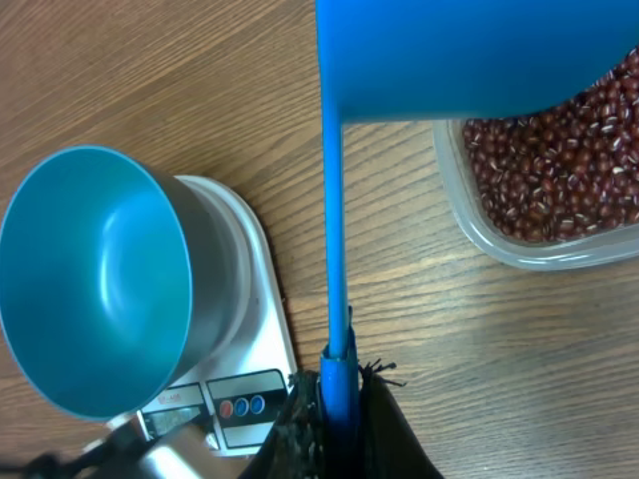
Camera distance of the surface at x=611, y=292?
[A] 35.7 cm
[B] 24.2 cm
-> B
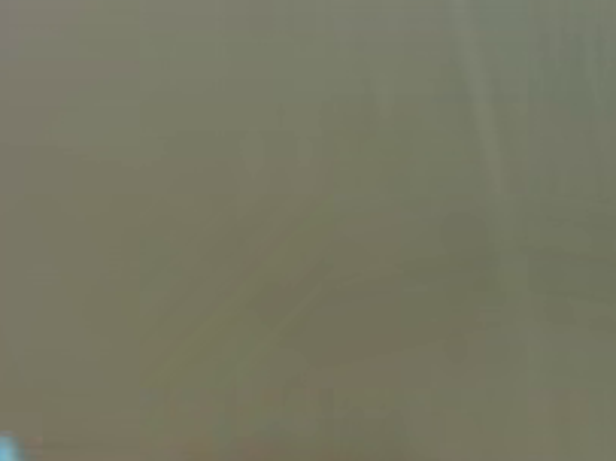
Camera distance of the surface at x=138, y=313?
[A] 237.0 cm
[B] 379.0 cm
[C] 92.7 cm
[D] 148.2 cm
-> C
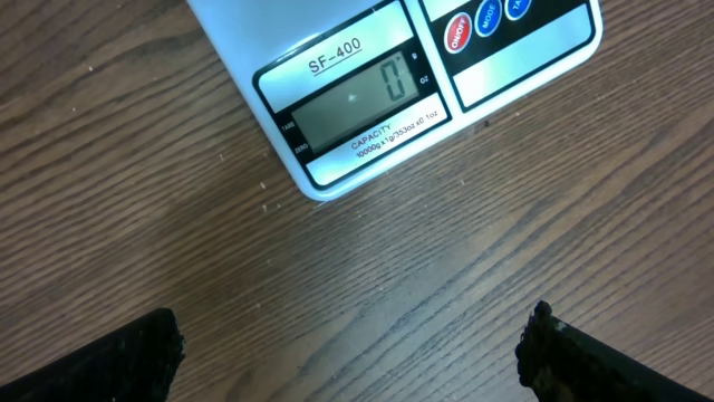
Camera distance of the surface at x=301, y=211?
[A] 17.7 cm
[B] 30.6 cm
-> A
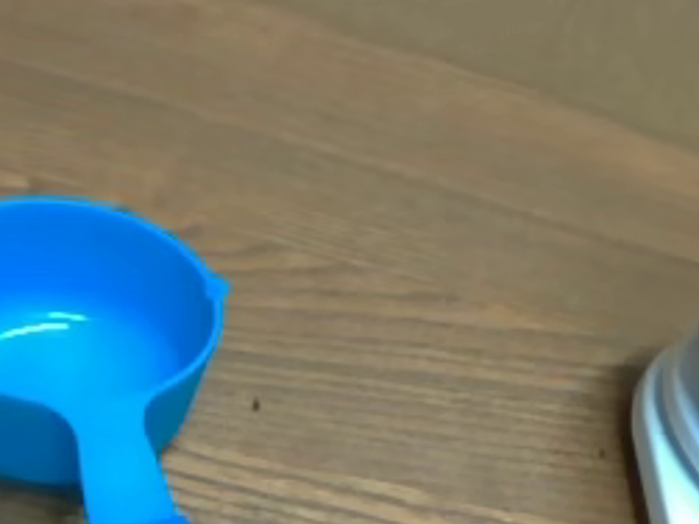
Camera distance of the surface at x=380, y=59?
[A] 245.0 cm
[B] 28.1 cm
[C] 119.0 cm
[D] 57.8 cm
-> D
